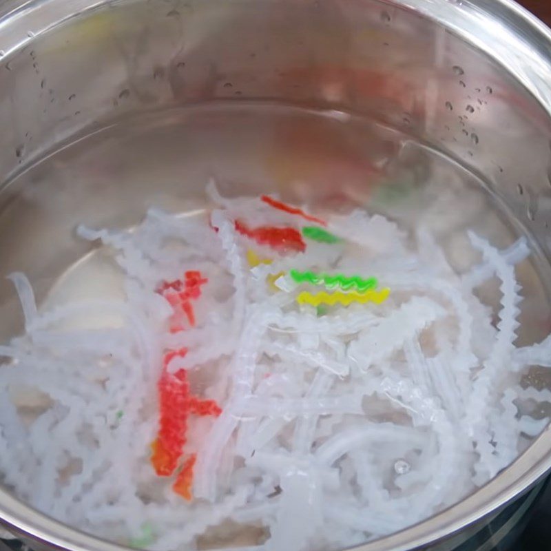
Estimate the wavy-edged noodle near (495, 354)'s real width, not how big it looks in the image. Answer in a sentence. Width-wise, the wavy-edged noodle near (495, 354) comes in at 0.8 cm.
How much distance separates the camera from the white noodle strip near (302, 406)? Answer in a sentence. Seen from the camera, the white noodle strip near (302, 406) lies at a depth of 44.3 cm.
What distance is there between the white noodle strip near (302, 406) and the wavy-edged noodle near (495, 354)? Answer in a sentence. The vector from the white noodle strip near (302, 406) to the wavy-edged noodle near (495, 354) has a length of 7.4 cm.
